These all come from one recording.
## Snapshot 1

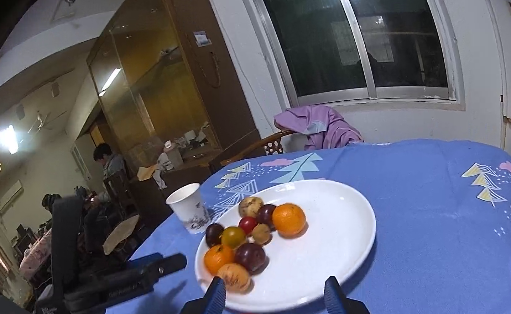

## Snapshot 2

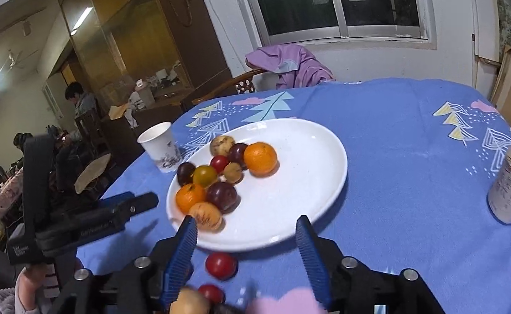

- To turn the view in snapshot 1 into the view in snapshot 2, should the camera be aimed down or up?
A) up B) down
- B
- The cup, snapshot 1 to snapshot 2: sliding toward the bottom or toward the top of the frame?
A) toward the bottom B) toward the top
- B
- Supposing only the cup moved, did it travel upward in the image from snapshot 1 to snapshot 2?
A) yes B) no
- A
